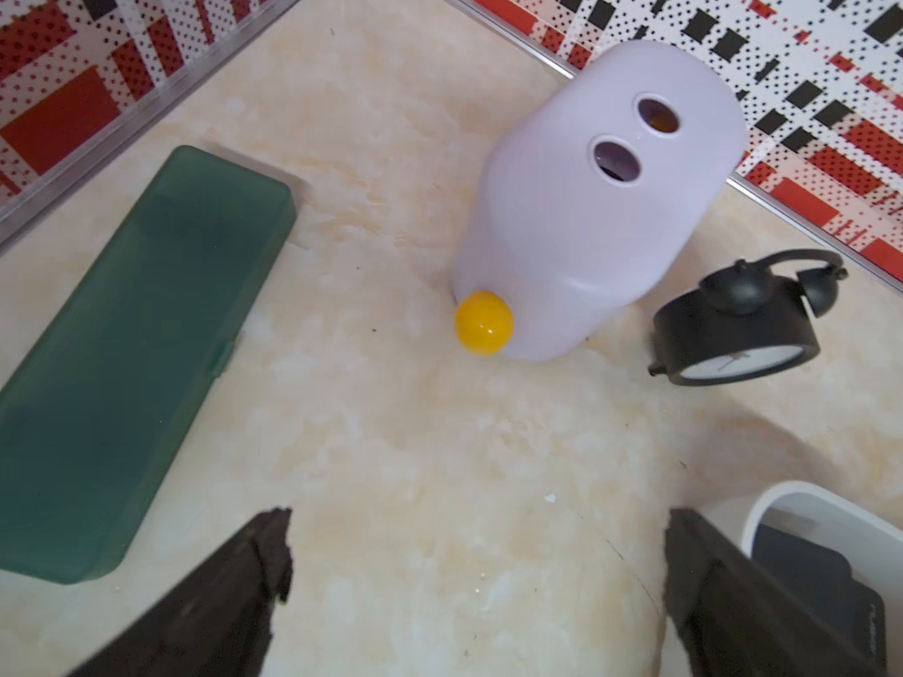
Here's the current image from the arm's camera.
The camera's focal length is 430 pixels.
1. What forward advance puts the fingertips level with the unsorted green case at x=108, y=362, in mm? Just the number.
101
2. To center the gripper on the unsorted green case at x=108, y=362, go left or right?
left
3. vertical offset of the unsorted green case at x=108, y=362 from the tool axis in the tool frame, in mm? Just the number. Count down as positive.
30
